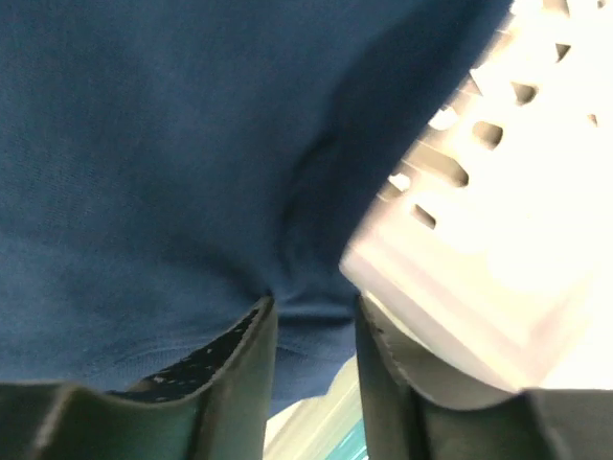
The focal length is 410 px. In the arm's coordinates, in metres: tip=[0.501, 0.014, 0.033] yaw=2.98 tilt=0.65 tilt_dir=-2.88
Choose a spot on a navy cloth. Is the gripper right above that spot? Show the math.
Navy cloth: at (196, 145)
Spot straight below the gripper: (315, 303)
Gap right in the picture ≈ -0.032 m
Gap up in the picture ≈ 0.065 m
Picture right, in the arm's axes = (cos(yaw), sin(yaw)) = (cos(2.98), sin(2.98)) = (-0.987, 0.161)
Picture up, in the arm's axes = (-sin(yaw), cos(yaw)) = (-0.161, -0.987)
Move = gap right * picture right + gap up * picture up = -0.032 * (-0.987, 0.161) + 0.065 * (-0.161, -0.987) = (0.021, -0.069) m
Target = tip + move = (0.501, 0.014) + (0.021, -0.069) = (0.522, -0.055) m
Length of the move = sqrt(0.021^2 + (-0.069)^2) = 0.072 m
Lined up (within 0.02 m)? 0.072 >= 0.02, so no
